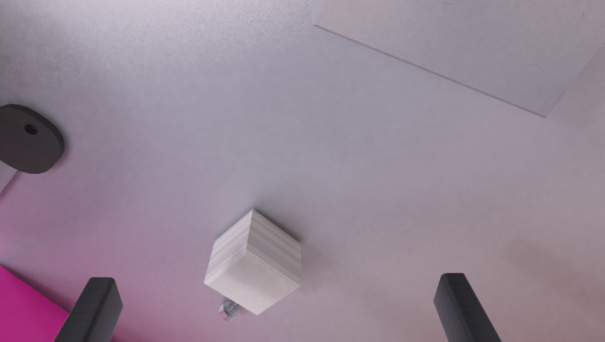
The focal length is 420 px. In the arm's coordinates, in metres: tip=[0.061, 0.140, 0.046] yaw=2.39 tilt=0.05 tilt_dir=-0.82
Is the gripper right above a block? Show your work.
Block: at (255, 263)
Spot straight below the gripper: (288, 177)
Offset right in the image ≈ -0.011 m
Offset up in the image ≈ -0.019 m
Image right, in the arm's axes = (cos(yaw), sin(yaw)) = (cos(2.39), sin(2.39)) = (-0.731, 0.683)
Image up, in the arm's axes = (-sin(yaw), cos(yaw)) = (-0.683, -0.731)
Move = offset right * image right + offset up * image up = -0.011 * (-0.731, 0.683) + (-0.019) * (-0.683, -0.731) = (0.021, 0.006) m
New position = tip + move = (0.061, 0.140) + (0.021, 0.006) = (0.082, 0.146) m
Distance to move = sqrt(0.021^2 + 0.006^2) = 0.022 m
Lined up (within 0.02 m)? 0.022 >= 0.02, so no
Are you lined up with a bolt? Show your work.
Bolt: at (229, 311)
Spot straight below the gripper: (288, 177)
Offset right in the image ≈ -0.025 m
Offset up in the image ≈ -0.068 m
Image right, in the arm's axes = (cos(yaw), sin(yaw)) = (cos(2.39), sin(2.39)) = (-0.731, 0.683)
Image up, in the arm's axes = (-sin(yaw), cos(yaw)) = (-0.683, -0.731)
Move = offset right * image right + offset up * image up = -0.025 * (-0.731, 0.683) + (-0.068) * (-0.683, -0.731) = (0.065, 0.033) m
New position = tip + move = (0.061, 0.140) + (0.065, 0.033) = (0.126, 0.173) m
Distance to move = sqrt(0.065^2 + 0.033^2) = 0.073 m
Lined up (within 0.02 m)? 0.073 >= 0.02, so no
